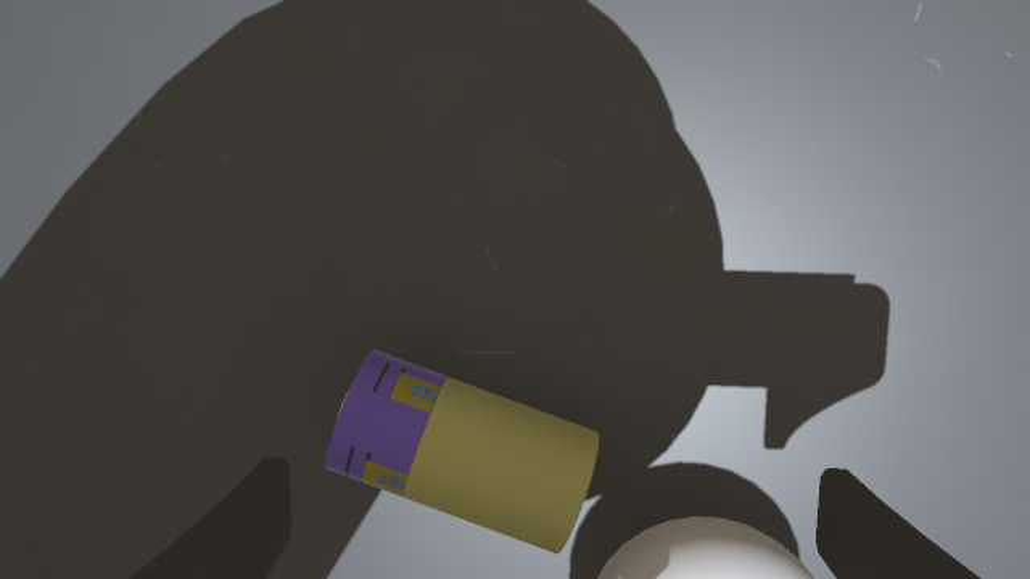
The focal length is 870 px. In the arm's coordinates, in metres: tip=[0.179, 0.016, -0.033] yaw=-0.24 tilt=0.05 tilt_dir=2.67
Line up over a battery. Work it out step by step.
Battery: pixel (464, 451)
Spot straight below the gripper: (554, 472)
Gap right in the image ≈ -0.017 m
Gap up in the image ≈ 0.004 m
Image right, in the arm's axes = (cos(yaw), sin(yaw)) = (cos(-0.24), sin(-0.24)) = (0.971, -0.238)
Image up, in the arm's axes = (-sin(yaw), cos(yaw)) = (0.238, 0.971)
Move = gap right × image right + gap up × image up = -0.017 × (0.971, -0.238) + 0.004 × (0.238, 0.971) = (-0.016, 0.008) m
Target = tip + move = (0.179, 0.016) + (-0.016, 0.008) = (0.163, 0.024) m
Length of the move = √((-0.016)² + 0.008²) = 0.018 m
Lined up to begin with (within 0.02 m)? 0.018 < 0.02, so yes
